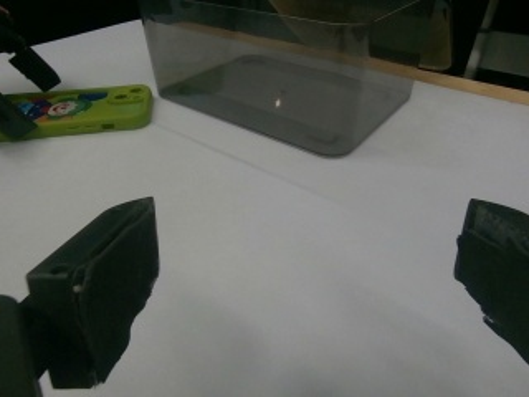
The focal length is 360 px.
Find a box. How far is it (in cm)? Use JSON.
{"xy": [260, 62], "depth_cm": 27.3}
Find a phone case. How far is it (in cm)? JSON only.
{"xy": [73, 111], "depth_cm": 32.6}
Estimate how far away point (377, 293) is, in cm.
18.5
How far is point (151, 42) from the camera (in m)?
0.34
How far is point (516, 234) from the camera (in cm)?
7.1
